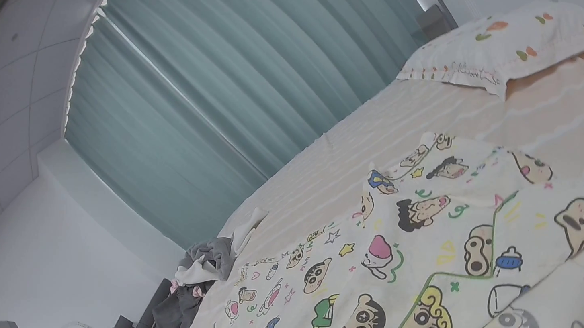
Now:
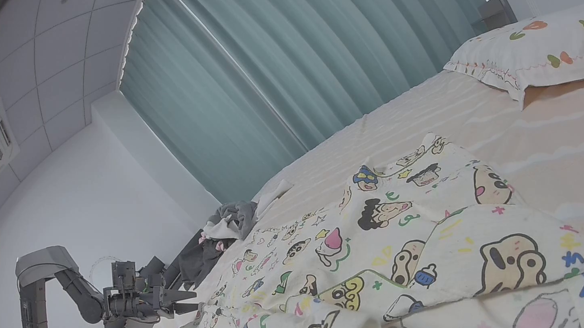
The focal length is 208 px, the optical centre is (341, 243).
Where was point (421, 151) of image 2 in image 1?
[423, 150]
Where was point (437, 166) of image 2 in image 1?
[455, 158]
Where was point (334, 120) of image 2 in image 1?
[290, 144]
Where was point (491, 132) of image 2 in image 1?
[487, 124]
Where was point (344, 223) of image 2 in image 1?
[383, 230]
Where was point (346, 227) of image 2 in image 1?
[387, 232]
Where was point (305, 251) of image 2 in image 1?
[334, 272]
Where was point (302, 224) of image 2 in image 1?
[310, 245]
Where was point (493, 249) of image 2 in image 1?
[565, 216]
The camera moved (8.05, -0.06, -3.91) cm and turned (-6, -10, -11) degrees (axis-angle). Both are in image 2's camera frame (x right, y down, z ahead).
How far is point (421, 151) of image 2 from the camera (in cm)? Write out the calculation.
Same point in image 1: (423, 150)
Lens distortion: too large to triangulate
Depth ≈ 28.8 cm
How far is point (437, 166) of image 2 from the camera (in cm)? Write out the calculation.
Same point in image 1: (455, 158)
Lens distortion: too large to triangulate
Depth ≈ 22.2 cm
